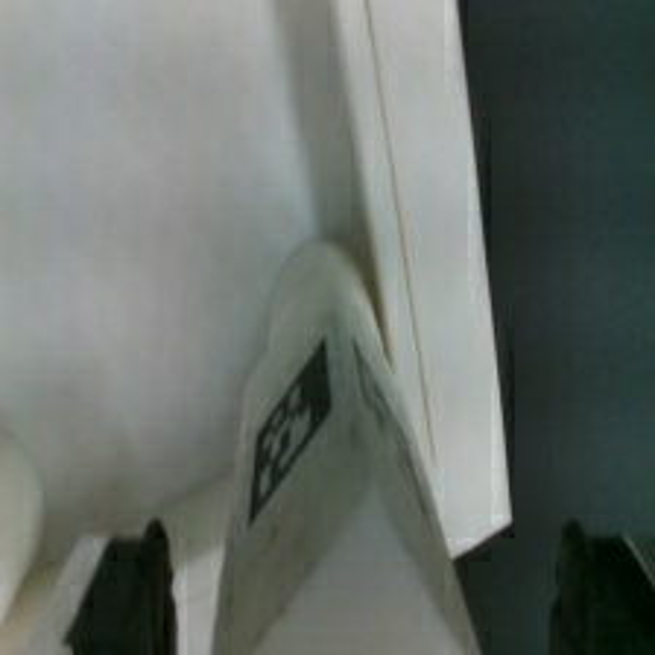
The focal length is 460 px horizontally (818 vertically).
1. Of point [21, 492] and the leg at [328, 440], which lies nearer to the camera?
The closer one is the leg at [328, 440].
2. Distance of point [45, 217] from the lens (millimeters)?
About 141 millimeters.
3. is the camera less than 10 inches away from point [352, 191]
yes
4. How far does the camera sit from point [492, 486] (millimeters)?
Point [492, 486] sits about 141 millimeters away.
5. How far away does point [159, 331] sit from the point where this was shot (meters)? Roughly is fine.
Approximately 0.15 meters.
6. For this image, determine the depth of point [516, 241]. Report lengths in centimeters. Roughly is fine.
About 16 centimeters.
